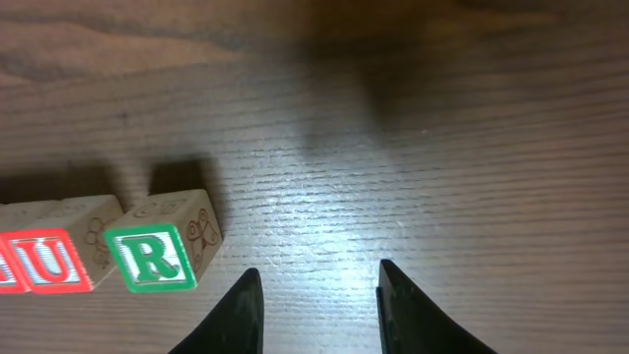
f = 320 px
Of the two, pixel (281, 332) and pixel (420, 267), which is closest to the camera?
Pixel (420, 267).

